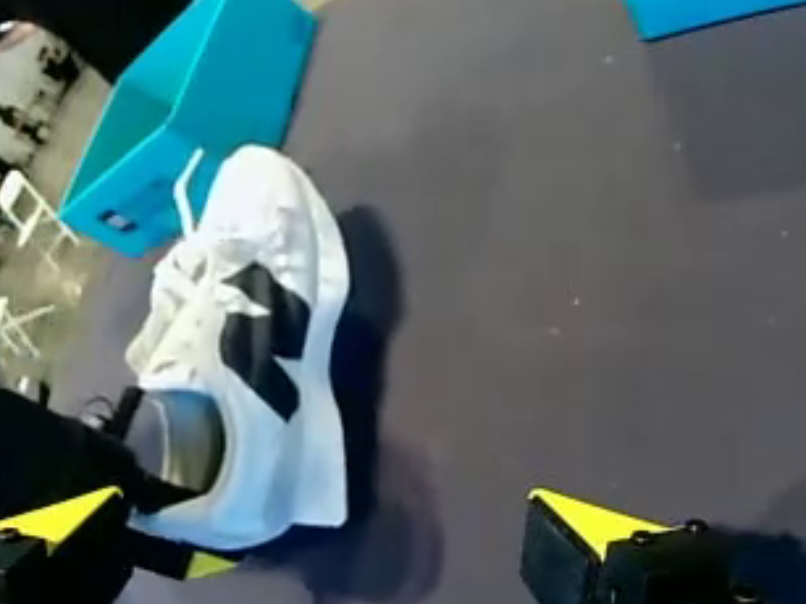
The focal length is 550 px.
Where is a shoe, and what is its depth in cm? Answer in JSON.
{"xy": [253, 284], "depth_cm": 34.2}
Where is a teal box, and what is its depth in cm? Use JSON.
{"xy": [219, 80], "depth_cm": 57.5}
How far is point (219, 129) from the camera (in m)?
0.57
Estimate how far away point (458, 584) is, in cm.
28.1
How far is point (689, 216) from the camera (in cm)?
26.4
